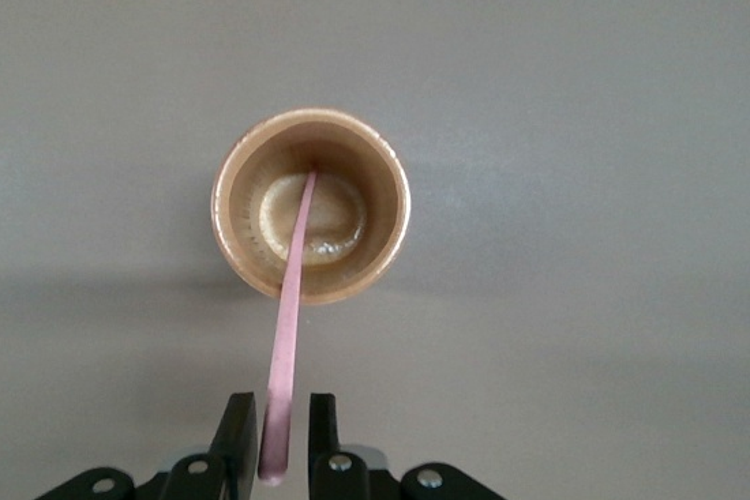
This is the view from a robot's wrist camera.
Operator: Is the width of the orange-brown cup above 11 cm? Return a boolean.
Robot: false
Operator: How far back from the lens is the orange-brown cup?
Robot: 23.4 cm
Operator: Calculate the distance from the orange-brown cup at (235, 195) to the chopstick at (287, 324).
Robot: 7.8 cm
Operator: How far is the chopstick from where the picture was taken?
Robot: 17.8 cm
